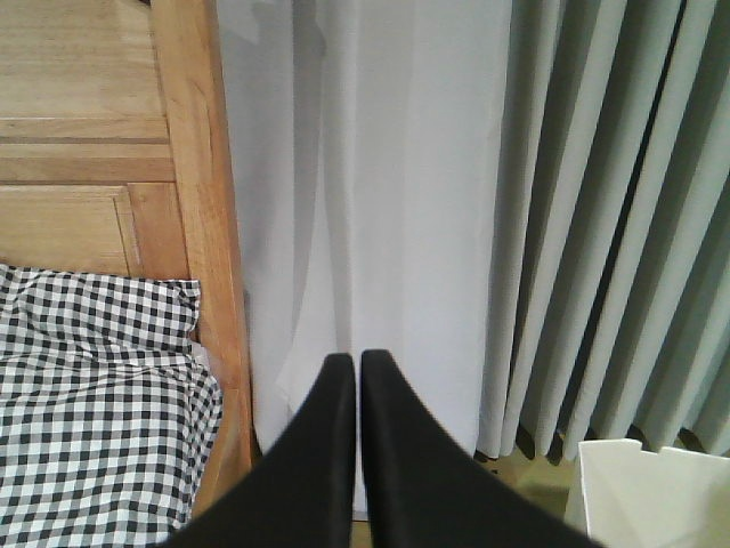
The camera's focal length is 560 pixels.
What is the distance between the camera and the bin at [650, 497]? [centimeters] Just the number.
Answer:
76.1
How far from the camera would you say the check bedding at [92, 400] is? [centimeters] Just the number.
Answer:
65.3
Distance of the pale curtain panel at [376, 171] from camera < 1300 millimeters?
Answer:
yes
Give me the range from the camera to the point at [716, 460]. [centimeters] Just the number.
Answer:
72.5
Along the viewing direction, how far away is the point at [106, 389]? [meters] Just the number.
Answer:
0.670
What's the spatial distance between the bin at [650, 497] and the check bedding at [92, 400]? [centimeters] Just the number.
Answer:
72.3
